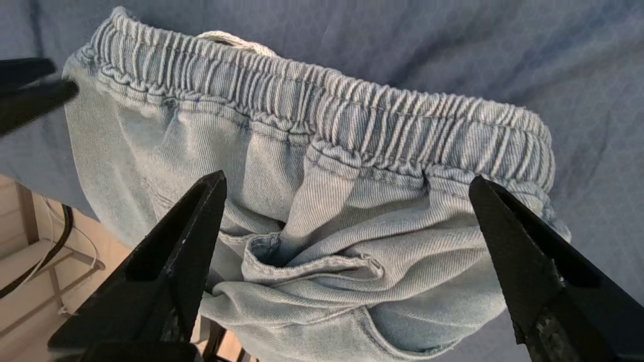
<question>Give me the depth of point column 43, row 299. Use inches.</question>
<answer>57.4 in.</answer>
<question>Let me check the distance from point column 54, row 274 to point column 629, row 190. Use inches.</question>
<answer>76.9 in.</answer>
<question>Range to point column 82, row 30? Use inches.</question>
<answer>9.2 in.</answer>
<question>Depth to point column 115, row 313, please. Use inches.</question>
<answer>2.4 in.</answer>
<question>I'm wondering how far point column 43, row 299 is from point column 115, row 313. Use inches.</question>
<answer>75.8 in.</answer>
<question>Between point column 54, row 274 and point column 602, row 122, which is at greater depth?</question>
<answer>Point column 54, row 274.</answer>
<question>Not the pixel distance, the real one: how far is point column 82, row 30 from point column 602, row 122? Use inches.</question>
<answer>13.6 in.</answer>
